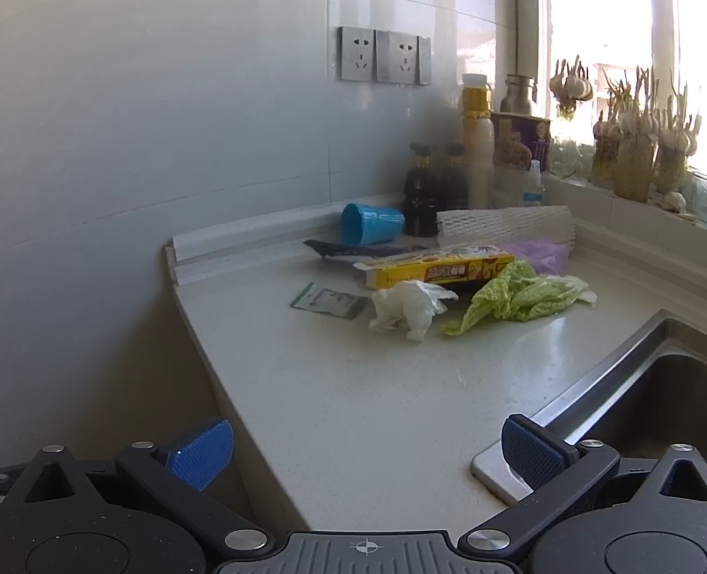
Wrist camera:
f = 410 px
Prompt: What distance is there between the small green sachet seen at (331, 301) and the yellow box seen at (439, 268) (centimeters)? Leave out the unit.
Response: 12.9

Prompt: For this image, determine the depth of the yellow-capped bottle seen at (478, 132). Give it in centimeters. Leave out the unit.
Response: 62.2

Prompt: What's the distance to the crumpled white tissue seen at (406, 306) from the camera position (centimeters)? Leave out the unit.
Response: 37.1

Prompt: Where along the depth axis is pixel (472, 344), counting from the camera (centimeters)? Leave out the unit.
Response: 37.3

